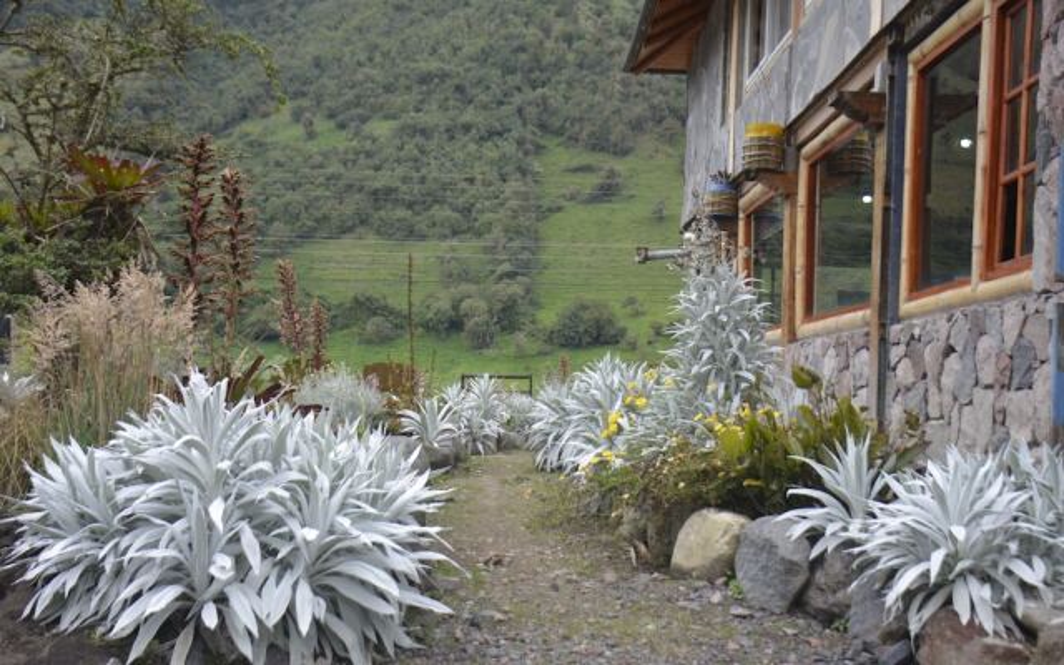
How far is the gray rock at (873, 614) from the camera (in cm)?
311.7
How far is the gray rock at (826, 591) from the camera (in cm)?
340.4
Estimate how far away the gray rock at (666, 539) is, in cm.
421.9
